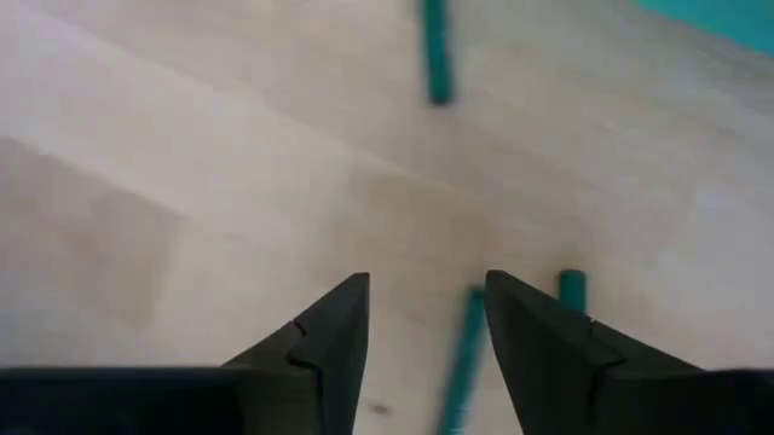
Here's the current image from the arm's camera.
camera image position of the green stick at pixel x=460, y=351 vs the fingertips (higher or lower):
lower
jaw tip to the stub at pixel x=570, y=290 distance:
4.6 cm
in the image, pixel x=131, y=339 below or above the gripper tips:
below
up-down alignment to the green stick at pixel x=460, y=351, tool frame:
down: 2.8 cm
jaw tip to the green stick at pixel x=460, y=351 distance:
3.1 cm
